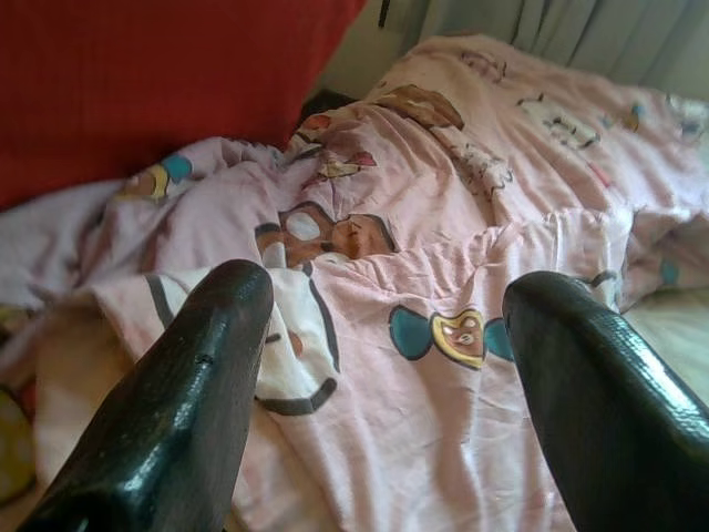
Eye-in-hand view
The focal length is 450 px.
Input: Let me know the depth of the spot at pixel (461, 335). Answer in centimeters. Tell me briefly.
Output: The camera is separated from the spot at pixel (461, 335) by 42 centimeters.
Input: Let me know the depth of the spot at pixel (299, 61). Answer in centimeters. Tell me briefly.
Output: The camera is separated from the spot at pixel (299, 61) by 56 centimeters.
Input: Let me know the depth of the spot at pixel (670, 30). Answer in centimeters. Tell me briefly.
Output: The camera is separated from the spot at pixel (670, 30) by 116 centimeters.
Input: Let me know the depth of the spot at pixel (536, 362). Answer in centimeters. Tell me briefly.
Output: The camera is separated from the spot at pixel (536, 362) by 9 centimeters.
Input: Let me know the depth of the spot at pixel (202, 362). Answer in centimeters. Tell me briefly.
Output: The camera is separated from the spot at pixel (202, 362) by 6 centimeters.
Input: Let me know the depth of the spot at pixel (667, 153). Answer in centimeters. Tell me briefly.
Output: The camera is separated from the spot at pixel (667, 153) by 94 centimeters.
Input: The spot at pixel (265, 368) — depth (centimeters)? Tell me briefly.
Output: The camera is separated from the spot at pixel (265, 368) by 31 centimeters.
